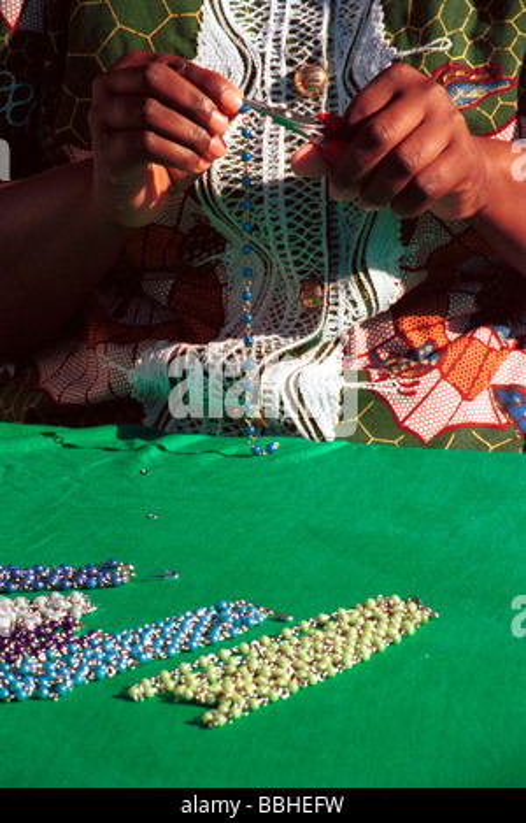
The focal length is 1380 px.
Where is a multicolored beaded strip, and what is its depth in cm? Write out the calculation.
Location: (248, 306)
Opposite edges: (244, 106), (255, 453)
Size in pixels = √((255 - 244)² + (453 - 106)²) = 347 px
Real size ≈ 18.0 cm
Distance from the camera = focal length · real size / size in pixels = 1380 · 18.0 / 347 = 71.6 cm
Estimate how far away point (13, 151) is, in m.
0.826
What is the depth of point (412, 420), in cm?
72.6
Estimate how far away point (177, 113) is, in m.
0.635
